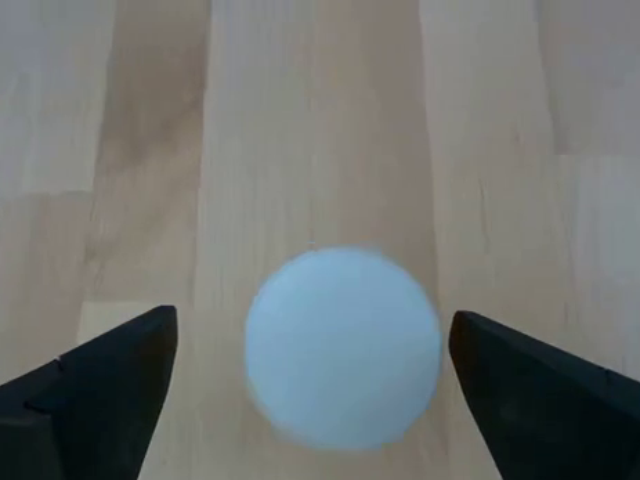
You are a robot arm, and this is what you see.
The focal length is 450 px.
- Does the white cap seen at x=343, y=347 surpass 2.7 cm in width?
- Yes
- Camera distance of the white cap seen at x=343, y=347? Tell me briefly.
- Looks like 10.0 cm.
